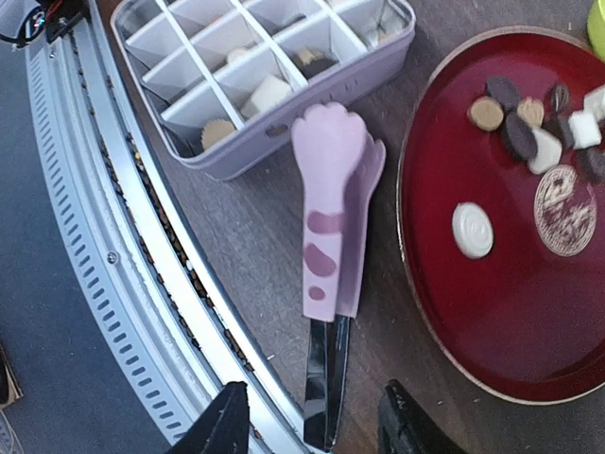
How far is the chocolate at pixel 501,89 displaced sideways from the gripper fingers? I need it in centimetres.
14.1 right

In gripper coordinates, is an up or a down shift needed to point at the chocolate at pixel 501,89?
up

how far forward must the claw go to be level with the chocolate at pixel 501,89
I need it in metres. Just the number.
0.154

